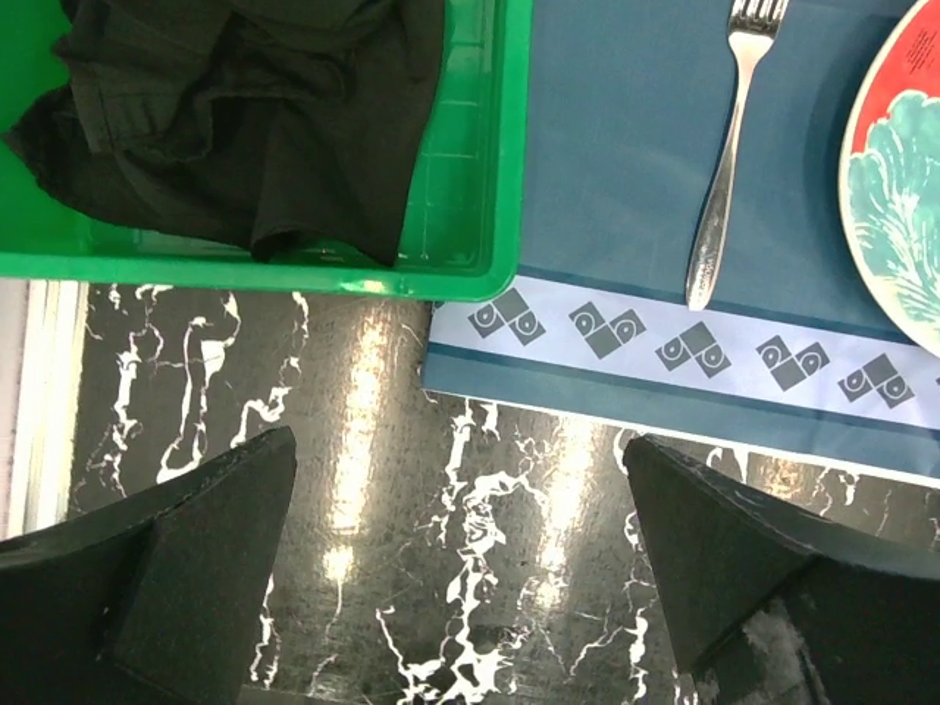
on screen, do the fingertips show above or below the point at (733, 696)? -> Above.
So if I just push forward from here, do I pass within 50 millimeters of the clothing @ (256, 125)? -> Nope.
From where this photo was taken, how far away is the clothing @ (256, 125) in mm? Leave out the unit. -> 290
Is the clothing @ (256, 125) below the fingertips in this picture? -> Nope.
